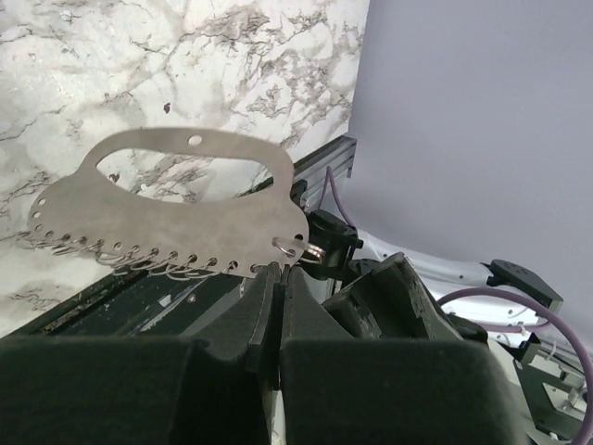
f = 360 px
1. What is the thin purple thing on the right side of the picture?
It looks like a cable.
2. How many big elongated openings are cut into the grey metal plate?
Just one.
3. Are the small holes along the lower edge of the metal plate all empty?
No, several of them have thin wire pieces through them.
4. Please report the distance between the lens and the spot at [168, 303]. [cm] Just the number.
43.9
5. What's farther from the viewpoint: the spot at [289, 247] or the spot at [570, 57]?
spot at [570, 57]
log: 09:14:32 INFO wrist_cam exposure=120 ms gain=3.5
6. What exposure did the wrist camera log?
120 ms
7. Can you tell me whether the spot at [1, 247] or the spot at [289, 146] is closer to the camera?
spot at [1, 247]
